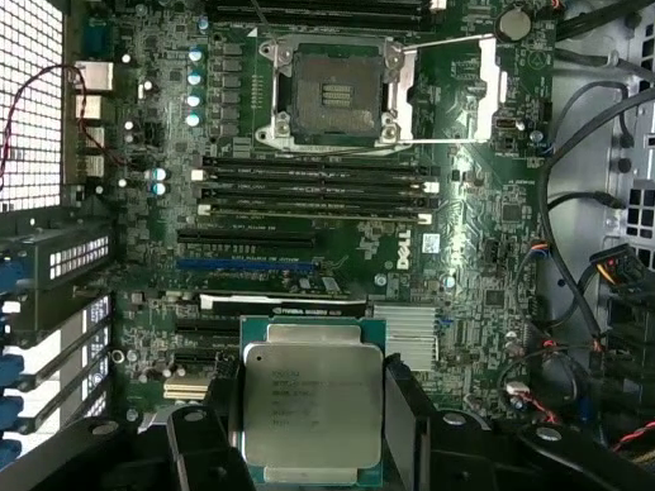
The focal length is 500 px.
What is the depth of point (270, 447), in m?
0.15
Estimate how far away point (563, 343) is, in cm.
34.1
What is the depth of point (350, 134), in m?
0.33
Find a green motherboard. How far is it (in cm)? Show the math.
Location: (267, 186)
Edges: (99, 186), (534, 180)
Size in pixels = √((534 - 99)² + (186 - 180)²) = 435 px
True size ≈ 29.1 cm
Distance from the camera = focal length · true size / size in pixels = 500 · 29.1 / 435 = 33.4 cm
